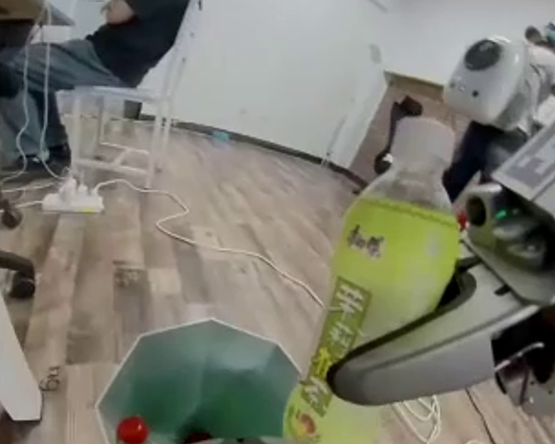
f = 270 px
Input: In this image, is the spot at pixel (x=271, y=165) over 20 feet away from the camera? Write 1 for yes and 0 for no.
Output: 0
Input: In this image, is the spot at pixel (x=148, y=137) over 5 feet away from the camera? Write 1 for yes and 0 for no.
Output: 1
Input: In this image, is the spot at pixel (x=139, y=183) over 8.1 feet away from the camera? Write 1 for yes and 0 for no.
Output: 0
Input: In this image, is the spot at pixel (x=212, y=79) over 4.1 feet away from the camera? Write 1 for yes and 0 for no.
Output: 1
Input: In this image, is the spot at pixel (x=428, y=84) over 6 feet away from the camera? Write 1 for yes and 0 for no.
Output: 1
Input: In this image, is the spot at pixel (x=156, y=220) over 1 foot away from the camera? Write 1 for yes and 0 for no.
Output: 1
Input: Depth reading at the spot at pixel (x=240, y=158) in feet? Number only.
Output: 7.7
Input: how far is it the spot at pixel (x=148, y=137) to the spot at pixel (x=240, y=158)
[feet] Number only.
Output: 2.4
